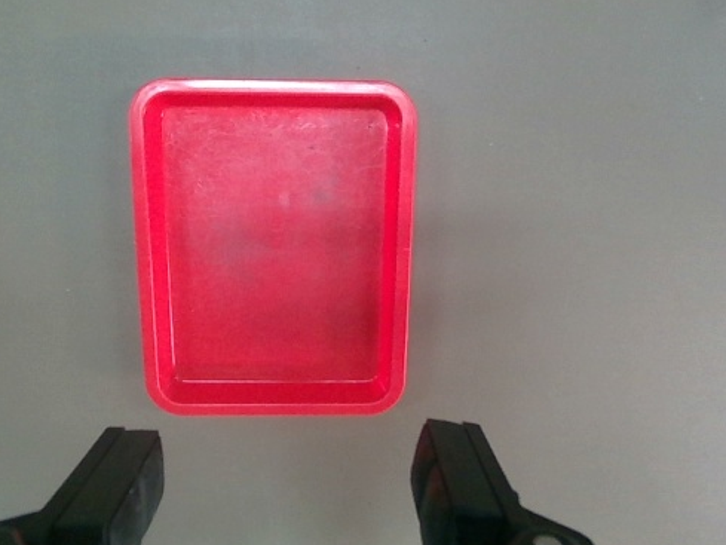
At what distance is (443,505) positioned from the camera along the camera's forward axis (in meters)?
0.196

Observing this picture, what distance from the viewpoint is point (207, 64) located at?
1.735ft

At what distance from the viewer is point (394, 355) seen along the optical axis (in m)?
0.595

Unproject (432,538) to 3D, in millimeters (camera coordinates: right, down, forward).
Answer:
(24, 93, 205)

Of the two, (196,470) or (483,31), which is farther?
(196,470)

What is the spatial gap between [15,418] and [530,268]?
574 mm

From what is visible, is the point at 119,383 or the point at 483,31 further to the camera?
the point at 119,383

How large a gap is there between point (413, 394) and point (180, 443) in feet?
0.859

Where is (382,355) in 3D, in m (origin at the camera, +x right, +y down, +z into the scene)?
(0.020, 0.087, 0.613)

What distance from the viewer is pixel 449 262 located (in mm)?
600

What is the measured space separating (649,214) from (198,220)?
46.1cm

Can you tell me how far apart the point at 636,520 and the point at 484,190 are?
0.441m

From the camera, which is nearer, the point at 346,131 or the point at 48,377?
the point at 346,131

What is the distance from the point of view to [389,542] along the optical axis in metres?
0.682

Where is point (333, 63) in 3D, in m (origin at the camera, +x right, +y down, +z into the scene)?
(-0.028, -0.199, 0.539)

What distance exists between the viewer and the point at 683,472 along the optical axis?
0.691 meters

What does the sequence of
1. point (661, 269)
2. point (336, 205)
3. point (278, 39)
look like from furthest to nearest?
point (661, 269), point (336, 205), point (278, 39)

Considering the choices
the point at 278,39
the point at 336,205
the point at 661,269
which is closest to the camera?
the point at 278,39

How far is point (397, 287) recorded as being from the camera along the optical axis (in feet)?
1.887

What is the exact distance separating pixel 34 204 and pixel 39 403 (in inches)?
8.53

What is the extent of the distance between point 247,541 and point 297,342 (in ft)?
0.832

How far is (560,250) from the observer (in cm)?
60.7

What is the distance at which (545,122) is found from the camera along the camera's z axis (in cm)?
57.2
